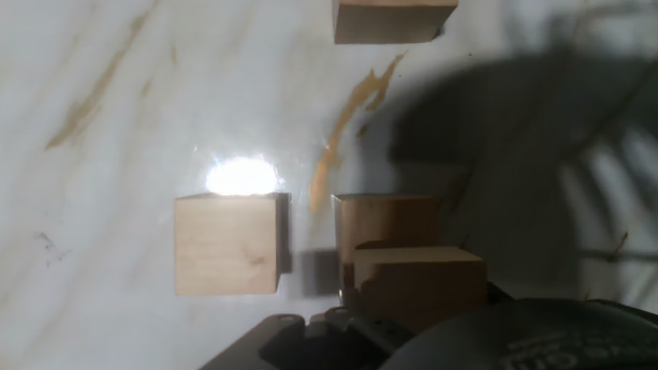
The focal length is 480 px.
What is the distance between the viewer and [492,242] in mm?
298

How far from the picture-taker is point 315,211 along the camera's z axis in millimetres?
293

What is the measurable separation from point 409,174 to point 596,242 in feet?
0.409

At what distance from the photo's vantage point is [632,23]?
30.1 centimetres

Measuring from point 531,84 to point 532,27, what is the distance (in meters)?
0.035

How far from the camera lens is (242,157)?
0.950ft

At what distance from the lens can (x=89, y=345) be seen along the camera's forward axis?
0.942ft

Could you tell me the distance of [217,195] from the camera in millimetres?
268

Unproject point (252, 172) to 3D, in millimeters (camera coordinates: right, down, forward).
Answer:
(-46, -8, 290)

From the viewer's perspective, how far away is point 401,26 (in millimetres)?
260

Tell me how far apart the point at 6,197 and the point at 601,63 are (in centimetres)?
36.5

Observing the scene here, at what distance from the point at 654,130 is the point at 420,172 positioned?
0.150 metres

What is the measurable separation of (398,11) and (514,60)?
100mm

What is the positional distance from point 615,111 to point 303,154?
7.69 inches

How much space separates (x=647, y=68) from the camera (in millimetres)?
302

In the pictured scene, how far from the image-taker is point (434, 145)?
0.970 feet

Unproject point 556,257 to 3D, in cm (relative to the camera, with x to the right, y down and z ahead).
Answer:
(14.1, 4.5, 30.0)

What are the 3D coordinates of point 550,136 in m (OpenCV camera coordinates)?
(0.136, -0.030, 0.299)
